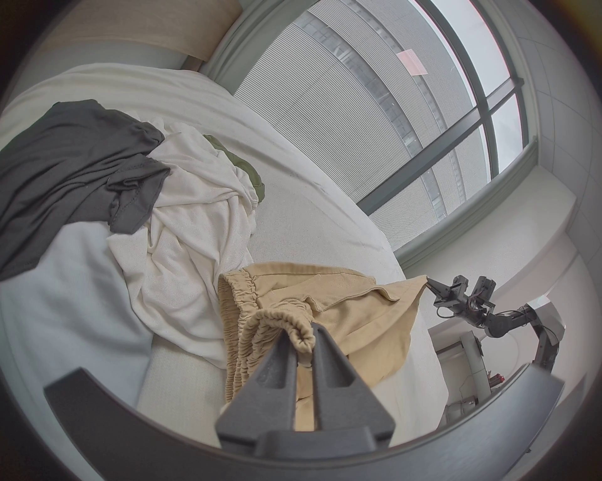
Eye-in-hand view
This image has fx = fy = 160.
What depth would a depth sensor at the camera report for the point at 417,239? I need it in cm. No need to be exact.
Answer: roughly 153 cm
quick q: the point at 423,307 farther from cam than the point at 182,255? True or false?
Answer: true
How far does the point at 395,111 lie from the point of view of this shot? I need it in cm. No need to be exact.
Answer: roughly 88 cm
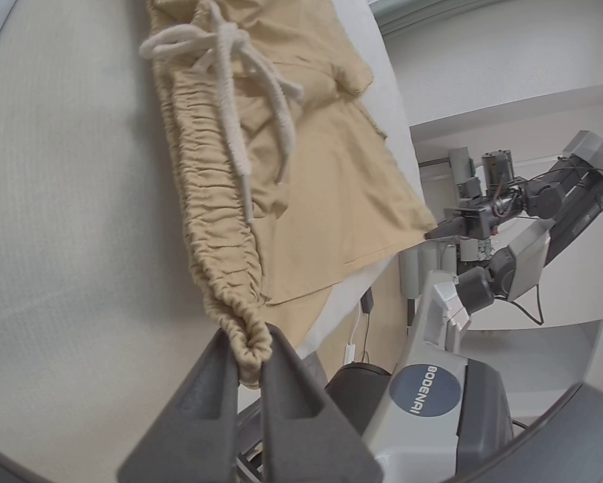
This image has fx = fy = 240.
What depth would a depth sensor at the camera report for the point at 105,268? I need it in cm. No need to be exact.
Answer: roughly 9 cm
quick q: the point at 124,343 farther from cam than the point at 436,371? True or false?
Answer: false
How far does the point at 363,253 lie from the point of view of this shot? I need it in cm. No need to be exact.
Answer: roughly 32 cm
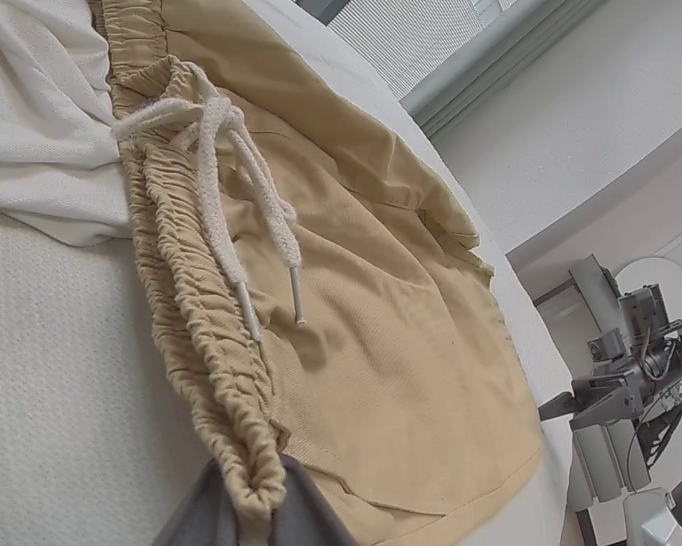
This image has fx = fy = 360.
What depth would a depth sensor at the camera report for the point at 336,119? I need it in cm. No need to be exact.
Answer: roughly 21 cm
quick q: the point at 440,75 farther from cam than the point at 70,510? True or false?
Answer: true
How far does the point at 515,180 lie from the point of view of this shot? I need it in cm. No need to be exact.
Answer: roughly 189 cm
